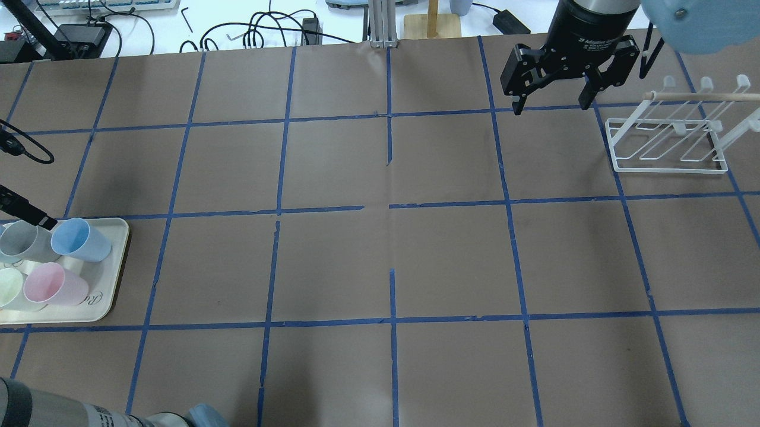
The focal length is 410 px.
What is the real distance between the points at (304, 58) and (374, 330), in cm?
71.2
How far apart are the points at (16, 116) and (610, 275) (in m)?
1.430
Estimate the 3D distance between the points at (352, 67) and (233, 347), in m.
0.706
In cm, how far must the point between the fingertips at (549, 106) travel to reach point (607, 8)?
18.6
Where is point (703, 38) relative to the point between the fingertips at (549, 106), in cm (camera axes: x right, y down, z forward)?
-1.6, 3.0, -29.3
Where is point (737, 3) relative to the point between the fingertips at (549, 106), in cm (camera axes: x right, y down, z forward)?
-1.2, 1.8, -31.6
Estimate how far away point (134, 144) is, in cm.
99.1
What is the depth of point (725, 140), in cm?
86.3
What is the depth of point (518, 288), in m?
0.799
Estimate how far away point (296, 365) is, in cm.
76.1
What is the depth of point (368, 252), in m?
0.840
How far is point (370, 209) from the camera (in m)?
0.883
